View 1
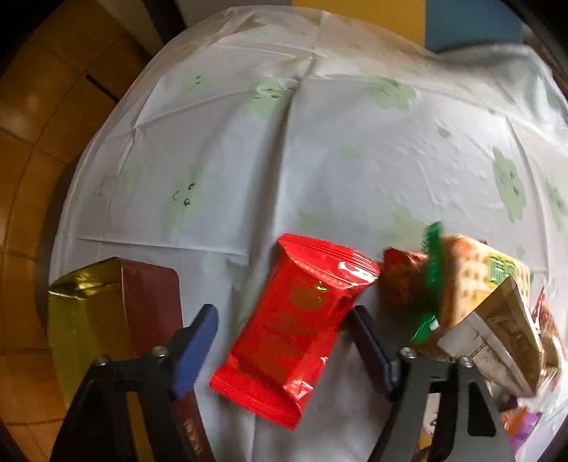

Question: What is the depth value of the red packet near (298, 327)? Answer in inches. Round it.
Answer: About 4 inches.

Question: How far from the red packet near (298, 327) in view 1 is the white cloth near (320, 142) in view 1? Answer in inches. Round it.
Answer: About 5 inches.

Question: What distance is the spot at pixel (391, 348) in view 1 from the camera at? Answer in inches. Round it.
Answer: About 3 inches.

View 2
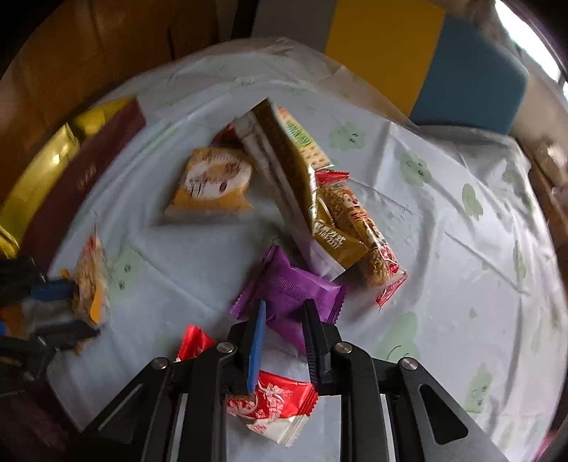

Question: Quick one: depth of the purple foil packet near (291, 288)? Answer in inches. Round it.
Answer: About 5 inches.

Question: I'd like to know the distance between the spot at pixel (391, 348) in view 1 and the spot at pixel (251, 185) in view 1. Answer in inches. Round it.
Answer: About 5 inches.

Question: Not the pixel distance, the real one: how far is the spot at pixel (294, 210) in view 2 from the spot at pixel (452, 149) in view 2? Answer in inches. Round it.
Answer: About 26 inches.

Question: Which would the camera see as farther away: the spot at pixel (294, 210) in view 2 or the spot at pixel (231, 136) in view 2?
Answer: The spot at pixel (231, 136) in view 2.

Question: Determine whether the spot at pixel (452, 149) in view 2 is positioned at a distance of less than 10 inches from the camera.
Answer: No.

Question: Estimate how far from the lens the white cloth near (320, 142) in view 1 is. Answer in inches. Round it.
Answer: About 6 inches.

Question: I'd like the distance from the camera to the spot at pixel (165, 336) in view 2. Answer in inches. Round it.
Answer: About 5 inches.

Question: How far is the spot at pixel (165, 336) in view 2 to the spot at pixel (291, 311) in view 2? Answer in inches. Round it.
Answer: About 4 inches.

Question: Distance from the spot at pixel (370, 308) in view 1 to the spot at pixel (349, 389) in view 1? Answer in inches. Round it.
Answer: About 2 inches.

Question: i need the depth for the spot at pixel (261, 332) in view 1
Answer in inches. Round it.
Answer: About 5 inches.

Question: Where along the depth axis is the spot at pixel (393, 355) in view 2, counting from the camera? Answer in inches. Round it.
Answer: About 5 inches.

